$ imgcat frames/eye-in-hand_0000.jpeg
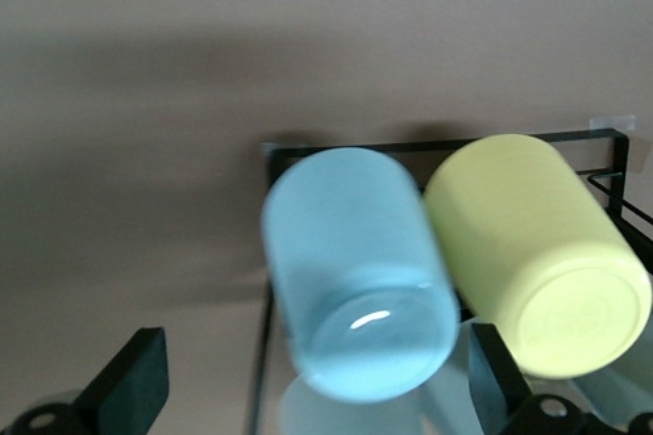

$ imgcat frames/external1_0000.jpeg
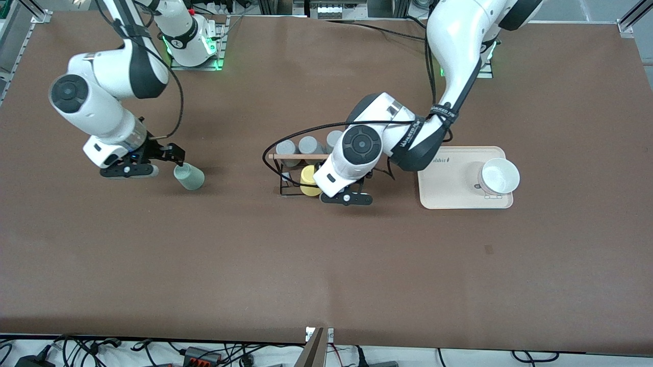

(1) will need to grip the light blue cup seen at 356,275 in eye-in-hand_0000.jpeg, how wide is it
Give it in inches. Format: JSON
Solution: {"estimate_in": 2.6}
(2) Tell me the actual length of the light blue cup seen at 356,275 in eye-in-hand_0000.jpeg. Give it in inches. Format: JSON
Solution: {"estimate_in": 4.1}
